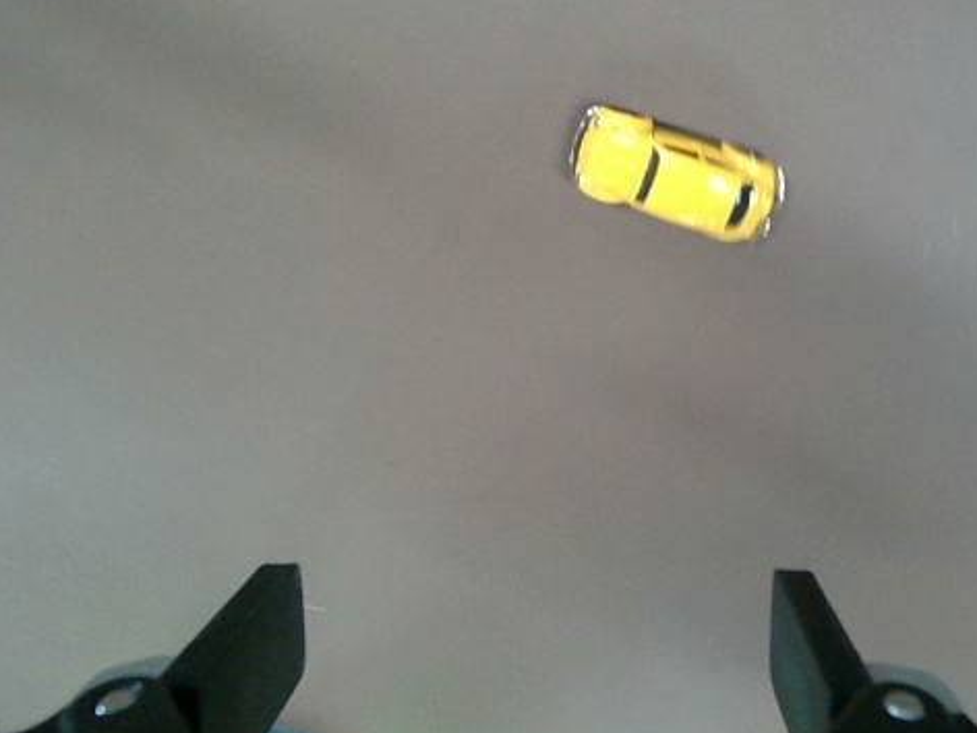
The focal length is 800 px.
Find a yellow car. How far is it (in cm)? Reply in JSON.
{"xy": [708, 187], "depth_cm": 40.3}
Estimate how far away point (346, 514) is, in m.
0.536
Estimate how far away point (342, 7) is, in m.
0.414
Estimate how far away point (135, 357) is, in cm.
50.0
